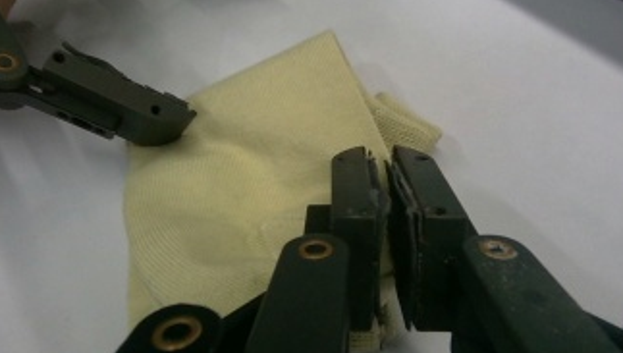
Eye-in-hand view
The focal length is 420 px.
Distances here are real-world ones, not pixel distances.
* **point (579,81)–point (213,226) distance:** 5 inches.
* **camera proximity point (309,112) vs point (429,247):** Point (429,247).
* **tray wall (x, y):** Tray wall not found.
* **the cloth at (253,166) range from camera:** 4 inches.
